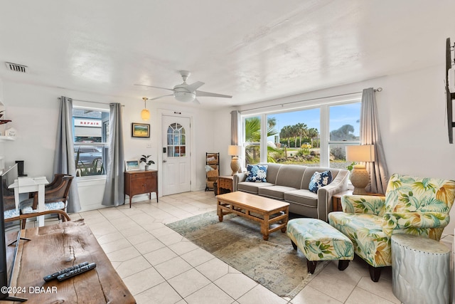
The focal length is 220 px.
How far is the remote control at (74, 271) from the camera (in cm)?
103.3
